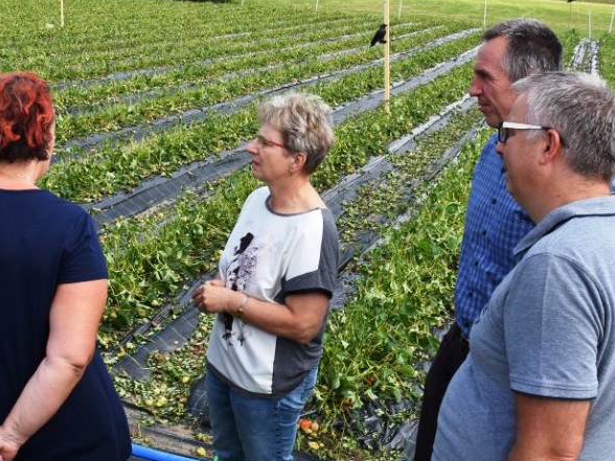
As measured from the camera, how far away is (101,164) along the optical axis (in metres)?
8.02

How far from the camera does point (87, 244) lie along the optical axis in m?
1.99

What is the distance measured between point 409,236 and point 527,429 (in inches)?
198

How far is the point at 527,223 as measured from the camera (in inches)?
101

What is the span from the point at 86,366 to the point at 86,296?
226 millimetres

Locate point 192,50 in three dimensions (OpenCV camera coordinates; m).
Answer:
(-3.24, -5.12, 19.19)

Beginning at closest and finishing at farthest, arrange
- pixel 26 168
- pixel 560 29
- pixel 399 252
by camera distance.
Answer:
pixel 26 168
pixel 399 252
pixel 560 29

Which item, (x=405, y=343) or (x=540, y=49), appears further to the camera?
(x=405, y=343)

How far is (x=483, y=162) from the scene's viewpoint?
2958 mm

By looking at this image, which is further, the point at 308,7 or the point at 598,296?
the point at 308,7

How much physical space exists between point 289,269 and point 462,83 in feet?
49.2

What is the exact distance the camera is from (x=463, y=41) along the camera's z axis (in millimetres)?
26695

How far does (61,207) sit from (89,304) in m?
0.30

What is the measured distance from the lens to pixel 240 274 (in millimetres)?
2779

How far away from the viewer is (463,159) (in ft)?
32.1

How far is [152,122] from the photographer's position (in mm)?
10991

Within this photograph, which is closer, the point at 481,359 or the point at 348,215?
the point at 481,359

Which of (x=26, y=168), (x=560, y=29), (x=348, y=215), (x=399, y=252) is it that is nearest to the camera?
(x=26, y=168)

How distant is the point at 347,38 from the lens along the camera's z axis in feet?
85.4

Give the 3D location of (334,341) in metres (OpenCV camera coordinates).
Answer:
(0.16, 0.71, 4.58)

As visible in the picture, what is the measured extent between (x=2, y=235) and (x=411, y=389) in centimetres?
328

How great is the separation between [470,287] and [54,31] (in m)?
21.2

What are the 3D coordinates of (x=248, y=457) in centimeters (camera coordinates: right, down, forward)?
(-24, 89, 278)
